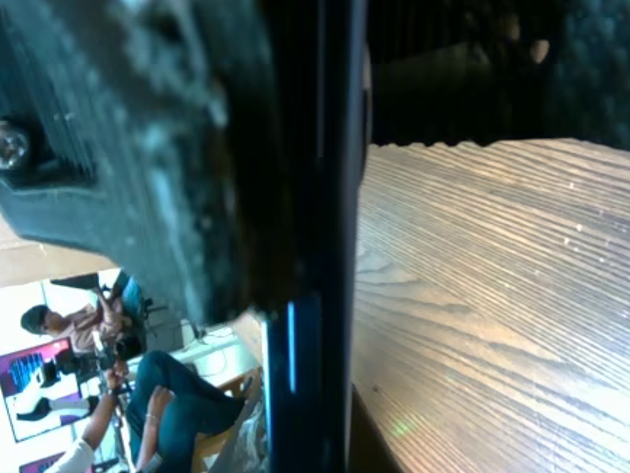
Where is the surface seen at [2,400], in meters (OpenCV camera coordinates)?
(-1.893, 0.995, 2.874)

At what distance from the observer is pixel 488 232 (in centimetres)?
29.7

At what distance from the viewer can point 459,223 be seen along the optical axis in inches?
12.43

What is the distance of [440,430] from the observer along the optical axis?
0.370 meters

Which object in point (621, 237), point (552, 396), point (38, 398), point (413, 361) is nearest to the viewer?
point (621, 237)

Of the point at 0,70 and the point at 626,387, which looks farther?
the point at 626,387

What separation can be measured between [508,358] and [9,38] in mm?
309

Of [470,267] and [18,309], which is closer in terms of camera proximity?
[470,267]

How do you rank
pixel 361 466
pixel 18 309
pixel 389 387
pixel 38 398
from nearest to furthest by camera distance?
1. pixel 361 466
2. pixel 389 387
3. pixel 38 398
4. pixel 18 309

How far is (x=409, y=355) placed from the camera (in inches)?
15.25

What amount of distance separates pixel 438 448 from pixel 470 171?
225mm

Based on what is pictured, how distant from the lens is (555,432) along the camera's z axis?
28.3 centimetres

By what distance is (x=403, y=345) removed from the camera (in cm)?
39.0

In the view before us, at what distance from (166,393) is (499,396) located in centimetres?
188.5

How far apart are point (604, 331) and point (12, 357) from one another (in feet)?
10.661

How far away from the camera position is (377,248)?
0.398 meters

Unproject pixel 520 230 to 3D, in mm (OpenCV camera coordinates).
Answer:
(121, -3, 277)

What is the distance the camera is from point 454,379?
0.347 meters

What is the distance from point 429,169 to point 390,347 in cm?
16.2

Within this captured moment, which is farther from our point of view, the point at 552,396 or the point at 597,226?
the point at 552,396

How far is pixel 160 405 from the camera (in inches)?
75.64

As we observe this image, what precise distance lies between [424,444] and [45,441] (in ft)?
10.771

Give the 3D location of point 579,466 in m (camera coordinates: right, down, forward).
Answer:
(0.155, 0.134, 0.272)
